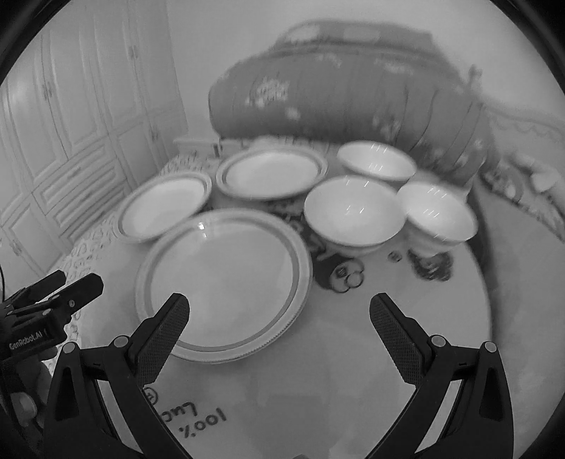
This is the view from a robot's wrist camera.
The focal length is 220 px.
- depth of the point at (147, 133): 59 inches
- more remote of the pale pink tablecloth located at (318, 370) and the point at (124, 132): the point at (124, 132)
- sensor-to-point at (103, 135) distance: 46 inches
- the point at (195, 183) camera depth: 15 inches
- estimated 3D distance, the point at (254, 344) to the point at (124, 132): 76 inches
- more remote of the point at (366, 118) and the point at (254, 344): the point at (366, 118)
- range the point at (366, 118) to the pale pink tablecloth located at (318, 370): 22 inches
